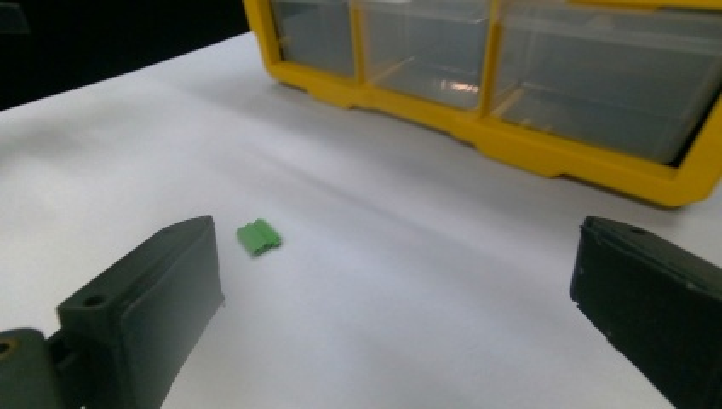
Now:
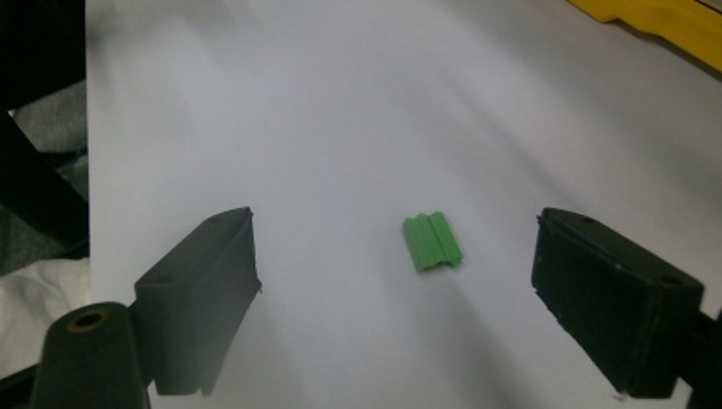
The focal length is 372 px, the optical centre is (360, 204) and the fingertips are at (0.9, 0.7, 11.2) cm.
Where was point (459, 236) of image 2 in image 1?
[276, 227]
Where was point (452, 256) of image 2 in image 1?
[273, 239]
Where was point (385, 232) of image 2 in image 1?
[226, 242]
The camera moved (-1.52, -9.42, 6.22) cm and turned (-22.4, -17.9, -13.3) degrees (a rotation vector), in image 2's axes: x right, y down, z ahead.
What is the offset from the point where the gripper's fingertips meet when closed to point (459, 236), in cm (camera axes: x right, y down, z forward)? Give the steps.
Same point in image 1: (276, 227)
Lens distortion: small
Corrected for the turn = (276, 227) rotated by (22.4, 17.9, 13.3) degrees = (407, 71)
Shift in y = 71 - 236 = -165 px
Pixels from centre = 71 - 204 = -133 px
Depth = (focal length * move down - pixels from centre * move ahead) / shift = (372 * (-9.42) - (-133) * 6.22) / (-165) = (-3504.24 - (-827.26)) / (-165) = -2676.98 / (-165) = 16.2 cm
Right of the camera = (x - centre x) * depth / focal length = (459 - 360) * 16.2 / 372 = 4.3 cm
Down from the camera = (y - centre y) * depth / focal length = (236 - 204) * 16.2 / 372 = 1.4 cm
From the fingertips = (right, down, depth) - fingertips = (4.3, 1.4, 16.2) - (0.9, 0.7, 11.2) = (3.4, 0.7, 5.0) cm
Between the fingers? no
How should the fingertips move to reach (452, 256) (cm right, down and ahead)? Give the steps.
Same point in image 1: (273, 239)
Lens distortion: small
Corrected for the turn = (273, 239) rotated by (22.4, 17.9, 13.3) degrees = (402, 83)
Shift in y = 83 - 256 = -173 px
Pixels from centre = 83 - 204 = -121 px
Depth = (focal length * move down - pixels from centre * move ahead) / shift = (372 * (-9.42) - (-121) * 6.22) / (-173) = (-3504.24 - (-752.62)) / (-173) = -2751.62 / (-173) = 15.9 cm
Right of the camera = (x - centre x) * depth / focal length = (452 - 360) * 15.9 / 372 = 3.9 cm
Down from the camera = (y - centre y) * depth / focal length = (256 - 204) * 15.9 / 372 = 2.2 cm
From the fingertips = (right, down, depth) - fingertips = (3.9, 2.2, 15.9) - (0.9, 0.7, 11.2) = (3.0, 1.5, 4.7) cm
Between the fingers? no
